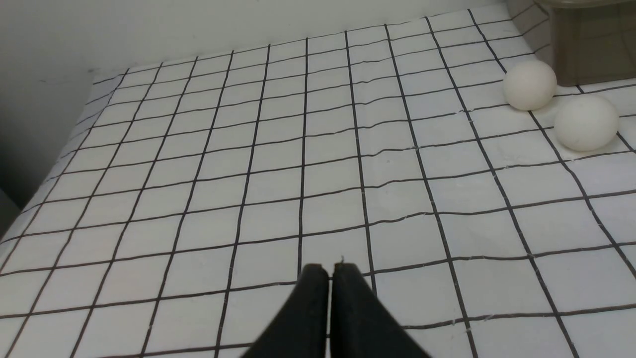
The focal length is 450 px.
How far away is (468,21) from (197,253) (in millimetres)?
391

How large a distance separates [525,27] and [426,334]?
33.1cm

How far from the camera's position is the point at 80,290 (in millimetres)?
322

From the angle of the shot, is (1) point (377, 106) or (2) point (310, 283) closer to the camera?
(2) point (310, 283)

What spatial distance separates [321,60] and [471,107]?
0.189 m

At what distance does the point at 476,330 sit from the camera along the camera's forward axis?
0.247 meters

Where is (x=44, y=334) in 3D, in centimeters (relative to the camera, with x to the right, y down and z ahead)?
(-18.2, 9.9, 29.8)

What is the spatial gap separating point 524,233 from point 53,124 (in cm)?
65.0

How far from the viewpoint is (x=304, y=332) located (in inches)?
3.22

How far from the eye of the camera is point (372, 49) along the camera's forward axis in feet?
1.655

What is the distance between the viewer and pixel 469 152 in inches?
13.83

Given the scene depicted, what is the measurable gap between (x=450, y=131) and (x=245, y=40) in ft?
1.011

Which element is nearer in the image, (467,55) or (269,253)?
(269,253)

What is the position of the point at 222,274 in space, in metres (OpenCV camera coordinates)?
(-0.067, 0.061, 0.309)

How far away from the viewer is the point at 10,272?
0.348 metres

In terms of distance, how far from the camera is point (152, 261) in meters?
0.329

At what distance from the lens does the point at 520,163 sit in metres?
0.332

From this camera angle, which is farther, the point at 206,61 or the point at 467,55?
the point at 206,61

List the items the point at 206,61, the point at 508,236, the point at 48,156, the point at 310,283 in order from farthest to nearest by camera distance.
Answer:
the point at 48,156 → the point at 206,61 → the point at 508,236 → the point at 310,283

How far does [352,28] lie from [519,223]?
34.6 cm

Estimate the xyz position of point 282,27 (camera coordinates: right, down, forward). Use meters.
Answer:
(-0.046, -0.194, 0.551)

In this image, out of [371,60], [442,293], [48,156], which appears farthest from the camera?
[48,156]

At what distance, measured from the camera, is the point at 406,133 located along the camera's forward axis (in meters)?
0.383
